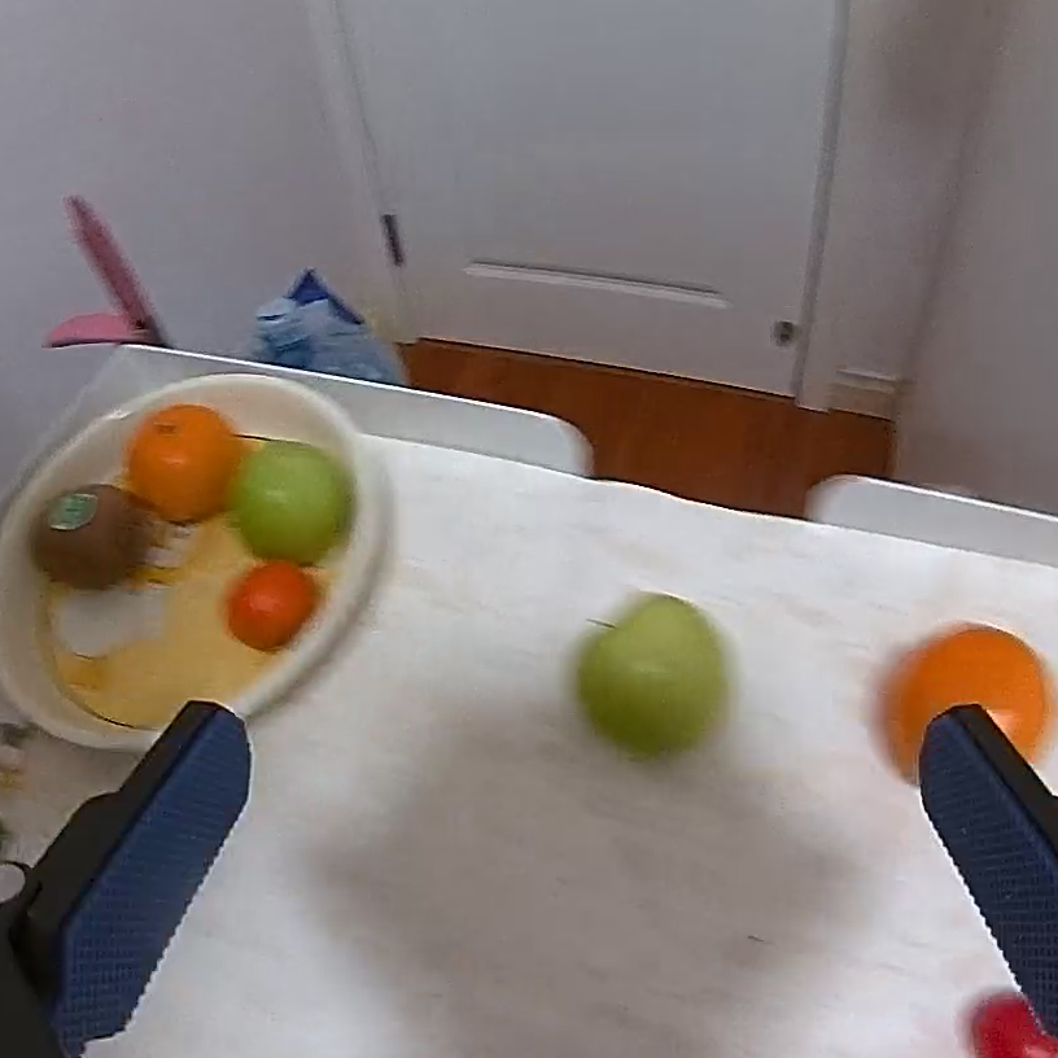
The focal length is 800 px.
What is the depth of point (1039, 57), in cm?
57.4
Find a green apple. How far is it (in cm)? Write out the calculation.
Location: (652, 676)
Edge pixels: (592, 724), (719, 634)
Size in the image = √((719 − 592)² + (724 − 634)²) = 156 px
Real size ≈ 5.2 cm
Depth = focal length × real size / size in the image = 800 × 5.2 / 156 = 26.7 cm
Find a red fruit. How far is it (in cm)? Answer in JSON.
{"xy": [1005, 1032], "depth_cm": 17.9}
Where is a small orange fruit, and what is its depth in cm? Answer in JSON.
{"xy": [184, 453], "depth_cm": 32.5}
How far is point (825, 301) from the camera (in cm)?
123.5
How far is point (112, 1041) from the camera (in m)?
0.20
